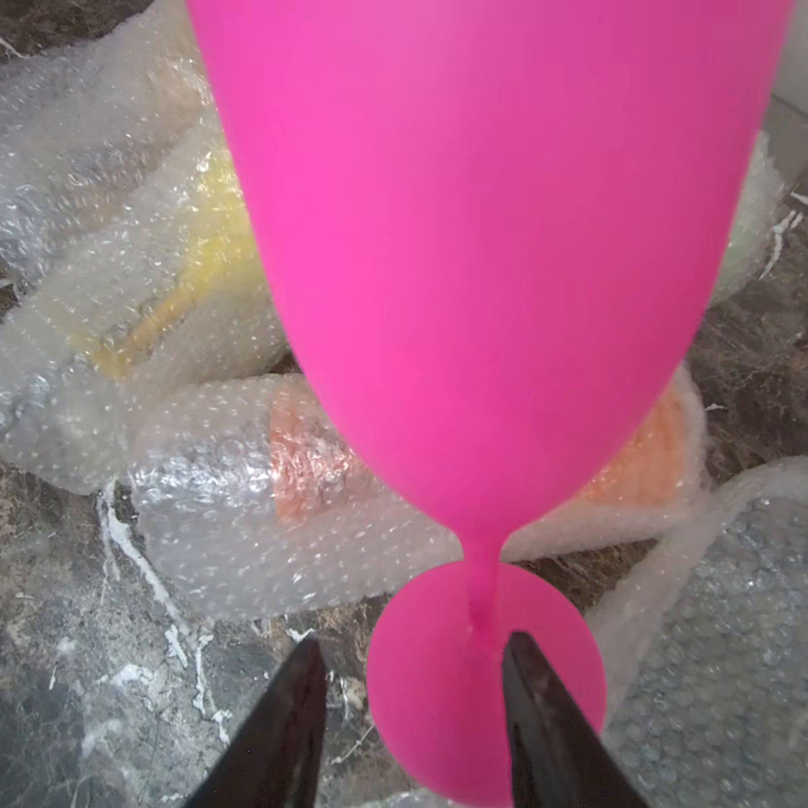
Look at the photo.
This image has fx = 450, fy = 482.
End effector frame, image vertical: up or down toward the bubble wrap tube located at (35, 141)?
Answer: up
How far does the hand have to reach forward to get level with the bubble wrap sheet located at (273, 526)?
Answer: ~72 millimeters
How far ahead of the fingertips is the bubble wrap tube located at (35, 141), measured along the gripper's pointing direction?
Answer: ~202 millimeters
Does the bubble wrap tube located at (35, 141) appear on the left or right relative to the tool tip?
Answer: left
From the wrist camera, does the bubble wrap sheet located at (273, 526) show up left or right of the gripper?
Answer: left
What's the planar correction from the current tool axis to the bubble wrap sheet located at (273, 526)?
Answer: 54 millimeters left, 29 millimeters down
